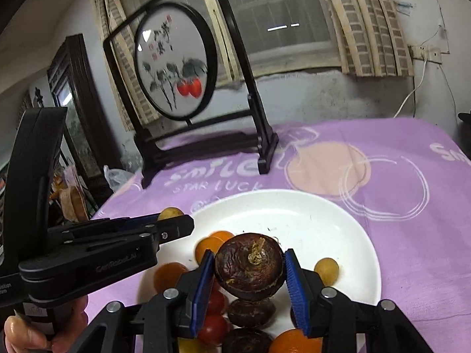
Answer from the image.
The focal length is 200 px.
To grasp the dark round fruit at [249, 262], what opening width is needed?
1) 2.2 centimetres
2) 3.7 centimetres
2) 3.7 centimetres
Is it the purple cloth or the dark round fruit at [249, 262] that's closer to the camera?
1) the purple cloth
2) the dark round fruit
2) the dark round fruit
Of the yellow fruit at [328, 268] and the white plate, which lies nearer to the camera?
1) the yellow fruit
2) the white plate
1) the yellow fruit
